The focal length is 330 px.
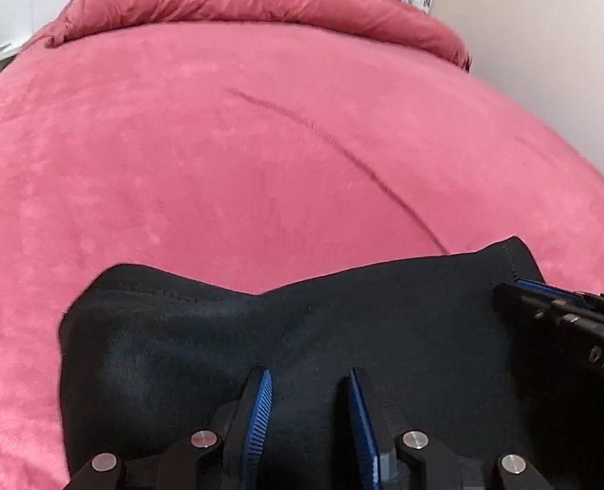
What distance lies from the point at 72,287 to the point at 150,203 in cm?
8.3

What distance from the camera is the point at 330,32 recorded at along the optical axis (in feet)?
2.956

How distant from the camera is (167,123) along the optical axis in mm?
303

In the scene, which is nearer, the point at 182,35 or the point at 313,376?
the point at 313,376

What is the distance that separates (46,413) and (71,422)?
20mm

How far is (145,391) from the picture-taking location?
11.6 cm

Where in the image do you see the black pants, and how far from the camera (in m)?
(316, 331), 0.158 m

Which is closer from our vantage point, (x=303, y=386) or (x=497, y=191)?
(x=303, y=386)

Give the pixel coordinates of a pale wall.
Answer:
(587, 44)

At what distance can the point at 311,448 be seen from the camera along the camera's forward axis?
0.118m

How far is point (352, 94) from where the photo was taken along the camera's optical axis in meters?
0.453

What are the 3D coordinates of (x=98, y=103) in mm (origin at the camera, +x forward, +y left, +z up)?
(329, 248, 183)

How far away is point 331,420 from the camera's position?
12.6 centimetres

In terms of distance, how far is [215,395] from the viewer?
0.122m

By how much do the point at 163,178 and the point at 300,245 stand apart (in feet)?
0.401

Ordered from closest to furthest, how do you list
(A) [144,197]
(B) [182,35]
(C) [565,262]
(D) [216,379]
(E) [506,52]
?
(D) [216,379] → (A) [144,197] → (C) [565,262] → (B) [182,35] → (E) [506,52]

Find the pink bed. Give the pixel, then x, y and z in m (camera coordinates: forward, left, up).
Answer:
(207, 152), at (0.275, 0.082, 0.082)

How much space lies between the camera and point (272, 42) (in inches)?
24.65

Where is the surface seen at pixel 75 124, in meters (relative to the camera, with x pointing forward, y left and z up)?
(0.291, 0.249, 0.142)

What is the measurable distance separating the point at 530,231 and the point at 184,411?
0.366 metres
